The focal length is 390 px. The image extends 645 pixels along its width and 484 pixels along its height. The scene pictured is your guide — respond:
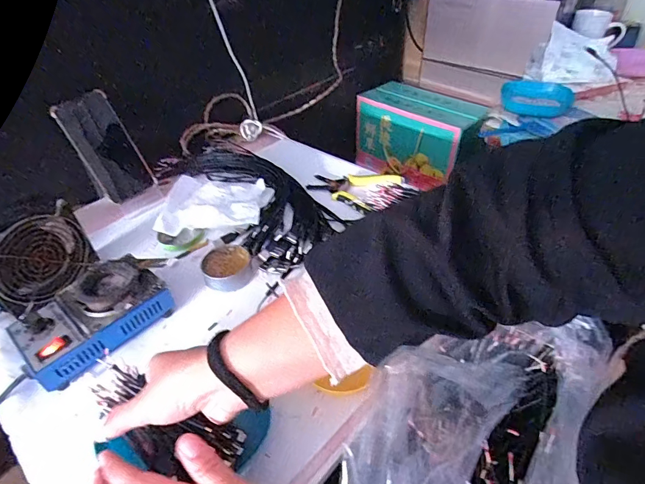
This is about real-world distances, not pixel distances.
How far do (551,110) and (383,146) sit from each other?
44.3 centimetres

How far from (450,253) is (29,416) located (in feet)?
1.437

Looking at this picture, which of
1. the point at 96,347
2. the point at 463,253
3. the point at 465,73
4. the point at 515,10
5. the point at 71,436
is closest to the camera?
the point at 463,253

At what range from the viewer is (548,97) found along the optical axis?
0.825 meters

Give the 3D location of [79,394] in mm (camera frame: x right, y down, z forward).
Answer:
(-253, 158, 410)

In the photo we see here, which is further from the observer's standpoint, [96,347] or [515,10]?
[515,10]

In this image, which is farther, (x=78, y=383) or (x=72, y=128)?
(x=72, y=128)

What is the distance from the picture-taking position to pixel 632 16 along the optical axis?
918 millimetres

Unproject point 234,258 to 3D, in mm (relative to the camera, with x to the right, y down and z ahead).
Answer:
(-119, 23, 531)

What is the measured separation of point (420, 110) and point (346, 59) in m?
0.314

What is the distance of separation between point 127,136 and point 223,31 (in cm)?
26.7

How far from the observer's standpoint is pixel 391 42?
3.786ft

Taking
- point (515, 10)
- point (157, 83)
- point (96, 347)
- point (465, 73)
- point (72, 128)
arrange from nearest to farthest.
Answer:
1. point (96, 347)
2. point (72, 128)
3. point (157, 83)
4. point (515, 10)
5. point (465, 73)

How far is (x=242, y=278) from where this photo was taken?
514 millimetres

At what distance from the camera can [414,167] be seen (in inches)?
42.30

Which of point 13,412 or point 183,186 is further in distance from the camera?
point 183,186

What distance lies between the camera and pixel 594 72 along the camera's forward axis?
856mm

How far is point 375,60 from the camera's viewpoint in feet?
3.854

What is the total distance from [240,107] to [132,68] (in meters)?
0.204

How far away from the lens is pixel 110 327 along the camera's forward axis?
0.430m

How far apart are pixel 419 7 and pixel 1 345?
1.143 metres

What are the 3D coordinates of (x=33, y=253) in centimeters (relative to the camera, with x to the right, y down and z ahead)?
(-35.0, 1.4, 47.8)

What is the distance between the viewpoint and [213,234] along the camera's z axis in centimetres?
59.0
